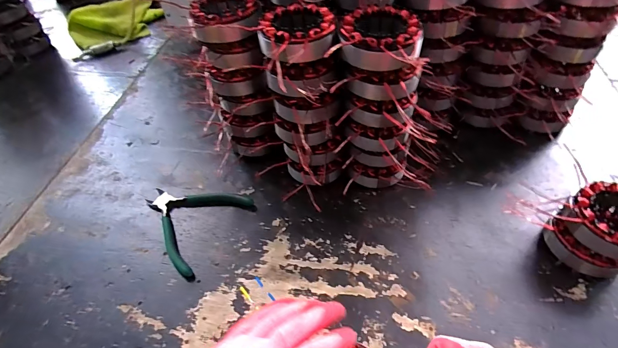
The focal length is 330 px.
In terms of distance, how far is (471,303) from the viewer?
0.379 meters

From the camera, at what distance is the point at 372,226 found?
0.456 m

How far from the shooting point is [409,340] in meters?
0.356

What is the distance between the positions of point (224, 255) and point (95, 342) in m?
0.160

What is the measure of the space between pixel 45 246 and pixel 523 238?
62.9 cm

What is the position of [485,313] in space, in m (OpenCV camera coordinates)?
(0.196, 0.156, 0.371)

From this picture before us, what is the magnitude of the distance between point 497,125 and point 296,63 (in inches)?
14.69

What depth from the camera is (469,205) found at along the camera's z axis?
18.57 inches

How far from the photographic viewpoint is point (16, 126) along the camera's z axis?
1.935 feet

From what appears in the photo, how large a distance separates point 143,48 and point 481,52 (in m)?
0.697

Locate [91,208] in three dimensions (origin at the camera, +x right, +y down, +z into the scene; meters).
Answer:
(-0.308, 0.048, 0.474)

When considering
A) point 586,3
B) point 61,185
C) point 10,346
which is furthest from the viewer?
point 61,185

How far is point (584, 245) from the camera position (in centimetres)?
37.5

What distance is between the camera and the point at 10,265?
1.380 ft

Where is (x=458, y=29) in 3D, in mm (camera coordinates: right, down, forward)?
(198, -191, 442)

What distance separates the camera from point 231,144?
52.7 centimetres

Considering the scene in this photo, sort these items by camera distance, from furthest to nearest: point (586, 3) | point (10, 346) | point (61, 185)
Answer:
1. point (61, 185)
2. point (586, 3)
3. point (10, 346)

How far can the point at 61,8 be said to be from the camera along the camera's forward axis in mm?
996

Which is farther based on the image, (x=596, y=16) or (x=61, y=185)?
(x=61, y=185)

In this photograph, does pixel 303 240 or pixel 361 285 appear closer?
pixel 361 285

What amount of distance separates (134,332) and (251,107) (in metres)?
0.316

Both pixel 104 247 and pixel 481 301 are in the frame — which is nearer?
pixel 481 301

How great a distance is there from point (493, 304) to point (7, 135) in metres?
0.782
